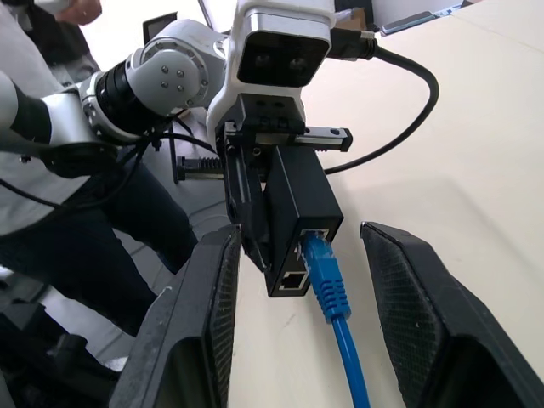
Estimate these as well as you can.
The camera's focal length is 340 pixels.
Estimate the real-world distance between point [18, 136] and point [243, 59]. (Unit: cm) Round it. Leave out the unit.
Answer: 20
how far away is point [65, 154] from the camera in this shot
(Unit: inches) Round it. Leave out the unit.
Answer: 11
